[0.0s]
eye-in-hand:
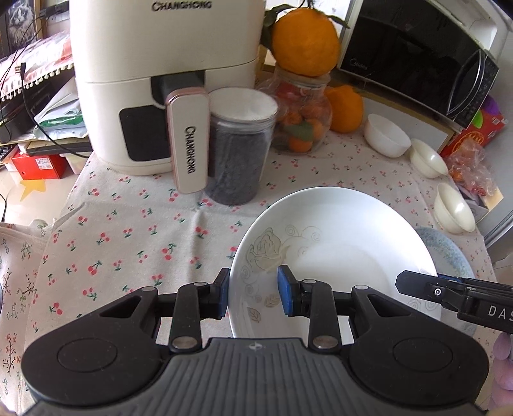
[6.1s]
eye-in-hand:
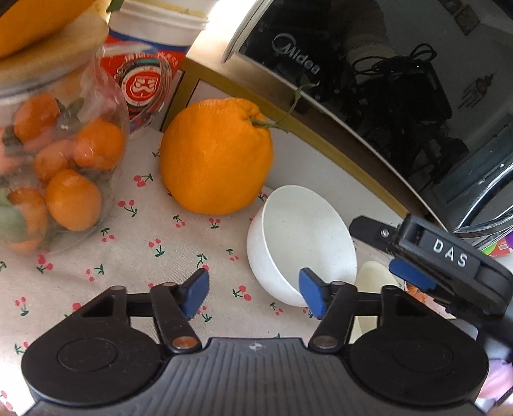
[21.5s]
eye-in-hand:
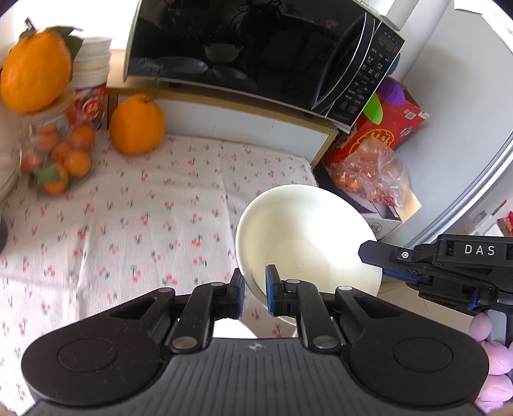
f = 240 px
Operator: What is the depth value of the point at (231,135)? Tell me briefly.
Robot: Somewhere near 47.3 cm.
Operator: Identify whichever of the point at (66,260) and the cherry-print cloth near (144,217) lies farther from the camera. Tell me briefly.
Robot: That would be the cherry-print cloth near (144,217).
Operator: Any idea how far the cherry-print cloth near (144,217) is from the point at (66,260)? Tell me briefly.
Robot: 11.9 cm
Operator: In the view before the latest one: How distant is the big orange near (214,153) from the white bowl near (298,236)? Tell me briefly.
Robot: Approximately 11.8 cm.
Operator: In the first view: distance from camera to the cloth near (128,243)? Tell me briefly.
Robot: That's 23.1 cm.
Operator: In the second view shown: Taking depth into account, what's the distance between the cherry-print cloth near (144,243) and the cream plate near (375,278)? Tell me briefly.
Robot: roughly 24.4 cm
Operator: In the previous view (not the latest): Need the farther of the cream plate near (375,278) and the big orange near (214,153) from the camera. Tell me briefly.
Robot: The cream plate is deeper.
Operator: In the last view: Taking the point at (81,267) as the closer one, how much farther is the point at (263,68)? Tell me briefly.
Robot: Something like 11.9 cm.
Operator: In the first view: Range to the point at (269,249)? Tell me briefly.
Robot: Estimated at 16.4 cm.
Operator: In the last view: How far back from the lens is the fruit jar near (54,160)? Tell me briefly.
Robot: 22.6 cm, roughly.
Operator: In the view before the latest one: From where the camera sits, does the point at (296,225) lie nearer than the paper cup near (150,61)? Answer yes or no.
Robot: no
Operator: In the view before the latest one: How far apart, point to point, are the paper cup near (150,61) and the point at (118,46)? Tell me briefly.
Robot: About 3.8 cm.
